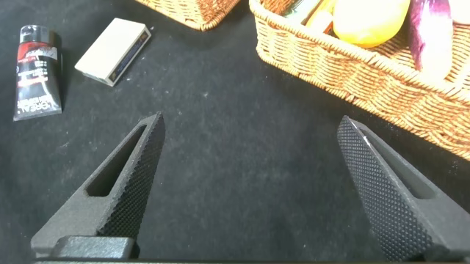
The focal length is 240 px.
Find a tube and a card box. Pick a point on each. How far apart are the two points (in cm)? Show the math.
Tube: pixel (35, 74), depth ≈ 31.4 cm
Card box: pixel (114, 49), depth ≈ 31.5 cm
Offset across the image ≈ 11.1 cm
Depth offset = 31.5 − 31.4 = 0.1 cm
Straight-line distance = √(offset across the image² + depth offset²) = √(11.1² + 0.1²) = 11.1 cm
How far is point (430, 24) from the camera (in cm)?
21.6
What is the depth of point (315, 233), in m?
0.199
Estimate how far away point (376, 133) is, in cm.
22.3
